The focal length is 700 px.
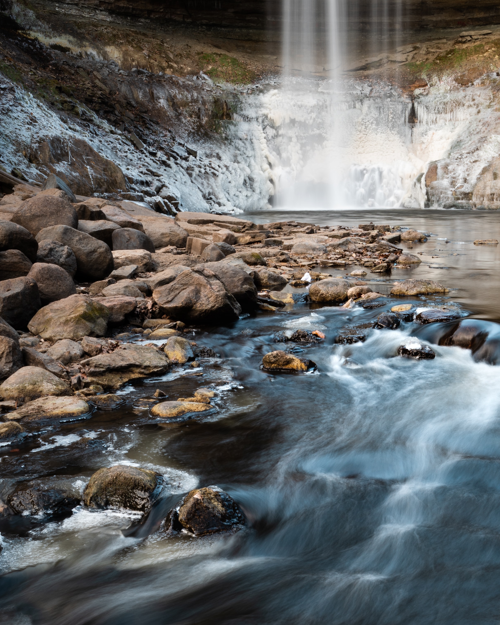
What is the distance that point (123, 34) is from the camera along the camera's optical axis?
2254 cm

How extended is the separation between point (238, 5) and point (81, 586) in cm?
2329

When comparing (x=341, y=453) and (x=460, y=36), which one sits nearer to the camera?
(x=341, y=453)

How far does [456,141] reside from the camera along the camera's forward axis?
2162 centimetres

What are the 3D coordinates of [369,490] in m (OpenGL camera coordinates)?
(0.78, -1.16, -4.42)

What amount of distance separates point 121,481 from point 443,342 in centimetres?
405

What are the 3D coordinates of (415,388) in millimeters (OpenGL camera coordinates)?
(1457, -664, -5974)

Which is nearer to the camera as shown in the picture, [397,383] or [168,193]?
[397,383]

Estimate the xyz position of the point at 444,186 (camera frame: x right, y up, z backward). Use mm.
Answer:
(6026, 3867, -21322)

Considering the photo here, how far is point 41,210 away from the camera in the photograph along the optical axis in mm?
9051

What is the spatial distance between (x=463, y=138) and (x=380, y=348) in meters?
16.7

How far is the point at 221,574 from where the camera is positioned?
3.49m

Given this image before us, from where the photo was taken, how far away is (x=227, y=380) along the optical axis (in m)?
6.16

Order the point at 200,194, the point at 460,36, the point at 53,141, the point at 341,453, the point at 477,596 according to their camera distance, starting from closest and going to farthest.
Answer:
the point at 477,596, the point at 341,453, the point at 53,141, the point at 200,194, the point at 460,36

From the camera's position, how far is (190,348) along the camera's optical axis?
6.86m

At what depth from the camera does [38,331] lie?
6.78 meters

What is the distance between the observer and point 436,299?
831cm

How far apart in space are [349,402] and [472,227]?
1132 cm

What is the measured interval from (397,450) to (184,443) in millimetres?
1527

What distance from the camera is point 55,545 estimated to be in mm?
3674

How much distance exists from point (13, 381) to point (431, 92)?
2040 cm

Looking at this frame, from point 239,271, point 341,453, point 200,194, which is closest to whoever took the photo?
point 341,453

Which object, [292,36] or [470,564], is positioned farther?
[292,36]
